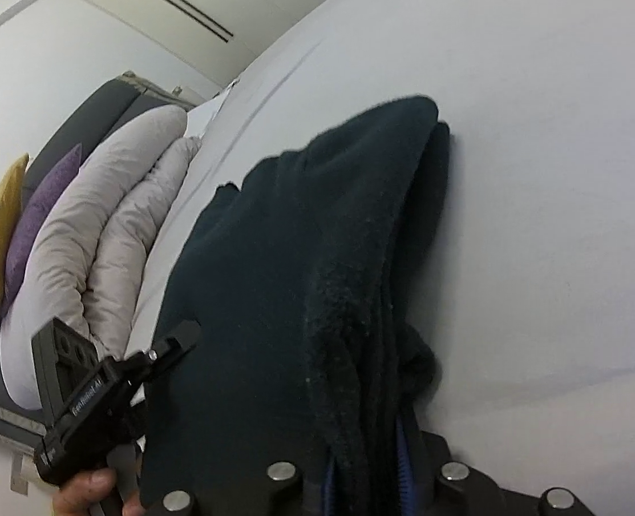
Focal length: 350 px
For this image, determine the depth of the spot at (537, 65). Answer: ~17.6 cm.
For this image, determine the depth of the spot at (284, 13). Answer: ~203.2 cm.
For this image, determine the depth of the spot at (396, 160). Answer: ~16.3 cm.
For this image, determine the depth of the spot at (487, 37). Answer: ~23.6 cm.
